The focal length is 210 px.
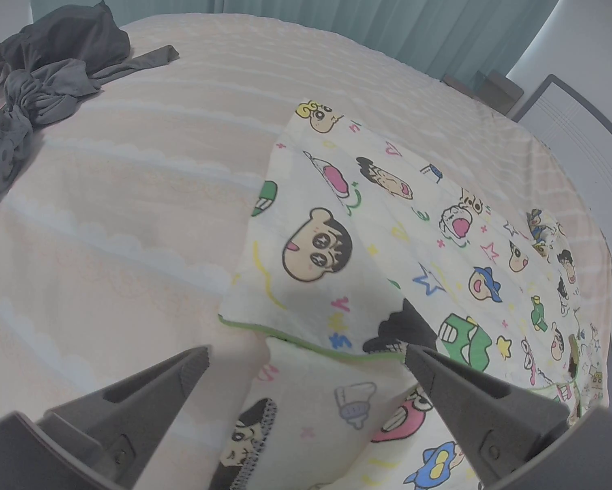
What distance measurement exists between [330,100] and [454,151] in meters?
0.213

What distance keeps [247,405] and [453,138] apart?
1.510 ft

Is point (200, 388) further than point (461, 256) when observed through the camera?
No

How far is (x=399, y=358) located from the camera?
0.102 metres

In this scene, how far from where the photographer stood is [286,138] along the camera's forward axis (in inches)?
6.55

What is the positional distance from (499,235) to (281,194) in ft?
0.816

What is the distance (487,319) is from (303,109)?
247 millimetres

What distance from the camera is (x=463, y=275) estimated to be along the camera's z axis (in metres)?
0.142

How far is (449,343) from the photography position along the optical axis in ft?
0.368

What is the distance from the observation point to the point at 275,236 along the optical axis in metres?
0.119

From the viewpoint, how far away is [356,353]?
99 mm

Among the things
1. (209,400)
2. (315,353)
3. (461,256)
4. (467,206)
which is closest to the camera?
(209,400)

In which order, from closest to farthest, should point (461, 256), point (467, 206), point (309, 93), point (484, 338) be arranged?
point (484, 338) < point (461, 256) < point (467, 206) < point (309, 93)

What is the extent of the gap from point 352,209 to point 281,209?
5.1 cm

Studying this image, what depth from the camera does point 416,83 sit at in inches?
18.93

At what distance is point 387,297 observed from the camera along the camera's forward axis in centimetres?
11.7

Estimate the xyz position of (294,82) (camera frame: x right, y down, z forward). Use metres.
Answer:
(-0.016, -0.220, 0.240)

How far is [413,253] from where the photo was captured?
0.458 feet

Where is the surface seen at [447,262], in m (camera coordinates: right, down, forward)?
(0.110, 0.013, 0.143)

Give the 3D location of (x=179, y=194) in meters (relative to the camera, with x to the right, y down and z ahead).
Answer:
(-0.079, -0.032, 0.117)

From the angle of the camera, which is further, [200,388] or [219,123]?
[219,123]

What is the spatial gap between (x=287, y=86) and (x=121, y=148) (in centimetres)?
20.7

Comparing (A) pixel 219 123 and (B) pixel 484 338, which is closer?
(B) pixel 484 338
